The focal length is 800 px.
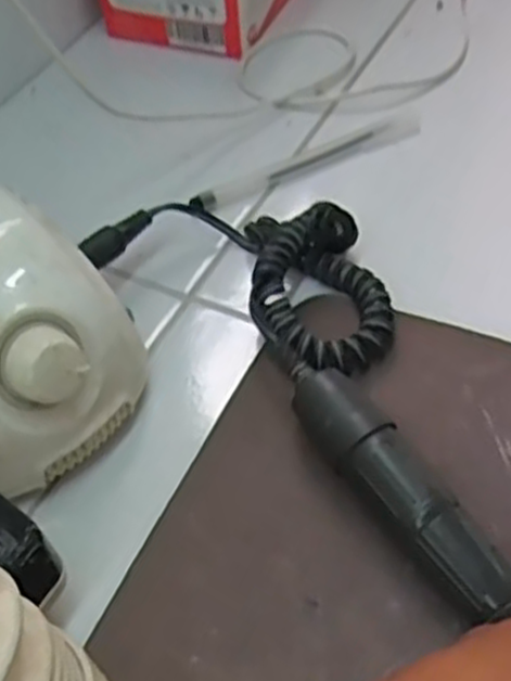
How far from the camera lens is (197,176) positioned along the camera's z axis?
0.481 m

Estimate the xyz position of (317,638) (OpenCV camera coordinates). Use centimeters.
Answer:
(2.2, 10.8, 28.6)

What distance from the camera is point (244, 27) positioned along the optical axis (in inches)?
20.65

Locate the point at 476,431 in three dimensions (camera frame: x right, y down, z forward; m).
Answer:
(0.093, 0.038, 0.339)

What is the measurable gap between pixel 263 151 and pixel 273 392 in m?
0.188

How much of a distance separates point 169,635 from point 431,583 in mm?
97

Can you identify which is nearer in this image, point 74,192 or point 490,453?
point 490,453

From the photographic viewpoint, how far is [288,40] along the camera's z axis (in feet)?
1.831

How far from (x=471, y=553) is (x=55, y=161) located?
35.2cm

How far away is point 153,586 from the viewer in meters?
0.302

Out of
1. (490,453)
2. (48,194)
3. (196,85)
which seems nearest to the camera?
(490,453)

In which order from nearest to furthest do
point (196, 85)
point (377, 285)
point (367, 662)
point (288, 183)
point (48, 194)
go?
1. point (367, 662)
2. point (377, 285)
3. point (288, 183)
4. point (48, 194)
5. point (196, 85)

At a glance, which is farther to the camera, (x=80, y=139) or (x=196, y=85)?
(x=196, y=85)

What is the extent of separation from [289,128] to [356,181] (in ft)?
0.171

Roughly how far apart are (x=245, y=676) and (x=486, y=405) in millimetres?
153

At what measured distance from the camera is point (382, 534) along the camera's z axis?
0.305 metres

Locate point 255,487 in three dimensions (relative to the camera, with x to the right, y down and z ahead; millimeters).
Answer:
(0, 60, 324)

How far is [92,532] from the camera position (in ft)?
1.031

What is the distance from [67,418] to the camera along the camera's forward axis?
1.036 feet

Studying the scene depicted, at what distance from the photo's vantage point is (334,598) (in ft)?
0.971

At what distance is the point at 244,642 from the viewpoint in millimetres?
286

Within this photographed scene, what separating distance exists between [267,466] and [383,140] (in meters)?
0.223
